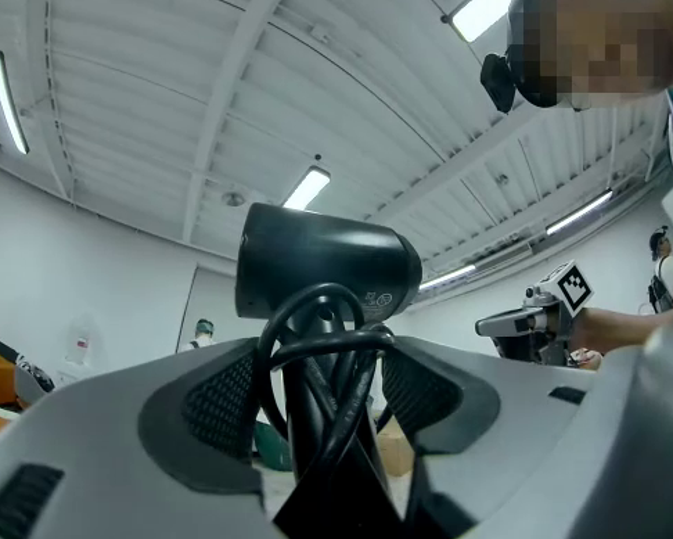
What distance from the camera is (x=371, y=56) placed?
937 mm

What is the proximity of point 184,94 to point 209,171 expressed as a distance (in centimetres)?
80.1

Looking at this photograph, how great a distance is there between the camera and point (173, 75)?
2.815 ft

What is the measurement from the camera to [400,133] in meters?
1.510

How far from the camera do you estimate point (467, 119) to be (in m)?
1.352

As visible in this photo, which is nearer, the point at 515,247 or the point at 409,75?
the point at 409,75

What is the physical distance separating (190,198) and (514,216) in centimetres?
433.8

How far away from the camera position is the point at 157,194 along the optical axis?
1932 millimetres

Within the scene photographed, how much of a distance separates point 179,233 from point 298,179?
6.525ft

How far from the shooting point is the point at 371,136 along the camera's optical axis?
153.5 cm

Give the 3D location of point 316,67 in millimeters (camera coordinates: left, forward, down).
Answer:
(127, 996, -1333)

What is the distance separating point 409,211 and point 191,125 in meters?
2.288

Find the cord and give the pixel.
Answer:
(321, 359)

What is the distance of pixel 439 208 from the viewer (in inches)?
96.35

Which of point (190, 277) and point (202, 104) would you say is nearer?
point (202, 104)

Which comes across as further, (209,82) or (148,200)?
(148,200)

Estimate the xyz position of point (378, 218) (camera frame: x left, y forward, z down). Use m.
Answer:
(-0.511, 2.423, -0.607)

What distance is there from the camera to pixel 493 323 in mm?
277
